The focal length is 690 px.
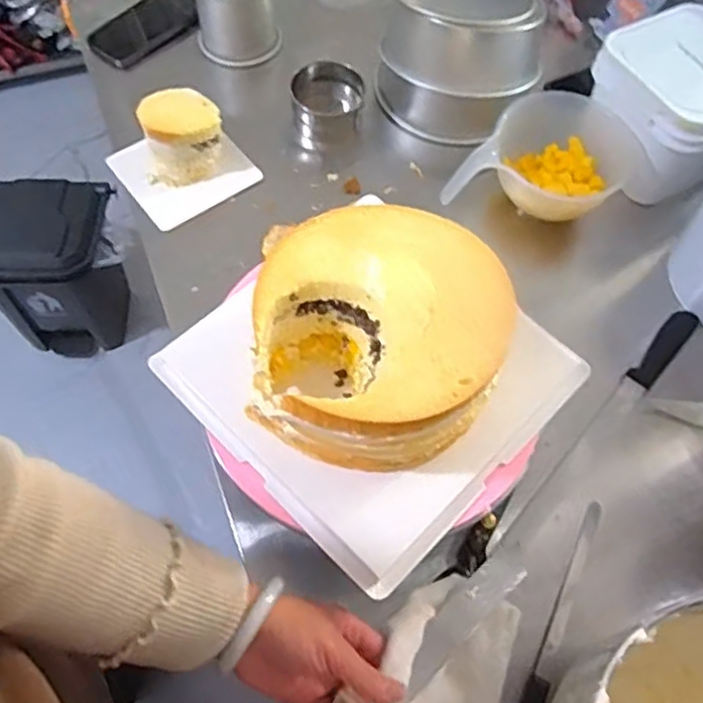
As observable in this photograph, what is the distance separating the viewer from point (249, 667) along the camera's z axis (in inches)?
19.25

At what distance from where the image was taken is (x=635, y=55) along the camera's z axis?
75.9 centimetres

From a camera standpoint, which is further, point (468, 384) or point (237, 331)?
point (237, 331)

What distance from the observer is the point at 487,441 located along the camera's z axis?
0.55 meters

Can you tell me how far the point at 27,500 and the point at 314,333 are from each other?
0.791 ft

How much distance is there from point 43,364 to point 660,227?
1255 millimetres

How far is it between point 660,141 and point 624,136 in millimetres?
44

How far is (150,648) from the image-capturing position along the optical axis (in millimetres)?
443

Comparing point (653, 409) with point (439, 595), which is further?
point (653, 409)

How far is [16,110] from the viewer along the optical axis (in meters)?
1.77

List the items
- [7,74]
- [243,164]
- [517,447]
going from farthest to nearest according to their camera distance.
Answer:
[7,74] → [243,164] → [517,447]

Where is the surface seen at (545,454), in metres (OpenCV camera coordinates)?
(0.195, 0.103, 0.684)

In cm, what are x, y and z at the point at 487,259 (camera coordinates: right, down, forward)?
(10.2, -6.8, 50.8)

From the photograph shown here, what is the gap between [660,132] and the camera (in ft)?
2.46

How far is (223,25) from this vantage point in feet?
2.83

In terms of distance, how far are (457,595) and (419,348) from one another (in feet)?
0.75

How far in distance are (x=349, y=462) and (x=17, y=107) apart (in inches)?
66.11

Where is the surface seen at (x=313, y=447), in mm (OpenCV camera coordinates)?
(-29, 72, 520)

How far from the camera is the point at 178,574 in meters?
0.45

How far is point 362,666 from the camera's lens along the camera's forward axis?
1.604 ft

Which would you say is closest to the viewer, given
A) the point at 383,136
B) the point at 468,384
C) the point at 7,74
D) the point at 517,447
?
the point at 468,384

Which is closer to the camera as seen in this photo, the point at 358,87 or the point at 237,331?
the point at 237,331

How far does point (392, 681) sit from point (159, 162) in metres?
0.59
